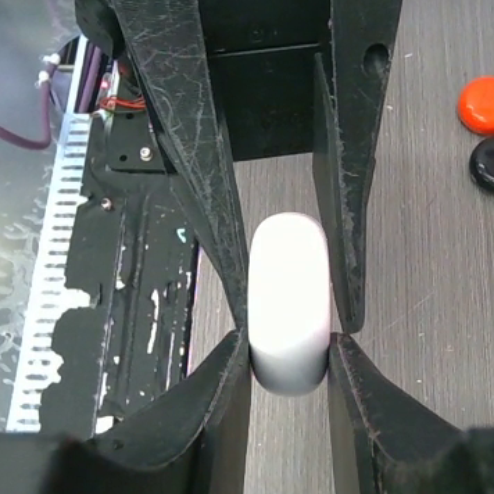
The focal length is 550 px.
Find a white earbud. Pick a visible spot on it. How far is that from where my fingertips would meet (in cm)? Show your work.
Where the fingertips would meet: at (289, 343), depth: about 14.9 cm
White earbud: at (287, 289), depth: about 12.8 cm
Ahead = object depth - fingertip depth = 12.8 - 14.9 = -2.1 cm
Right of the fingertips: about 0.0 cm
Down from the fingertips: about -1.5 cm
Total distance = sqrt(ahead^2 + right^2 + down^2) = sqrt((-2.1)^2 + 0.0^2 + (-1.5)^2) = 2.6 cm
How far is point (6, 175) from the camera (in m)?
0.458
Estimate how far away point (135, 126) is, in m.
0.458
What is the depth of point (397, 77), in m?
0.472
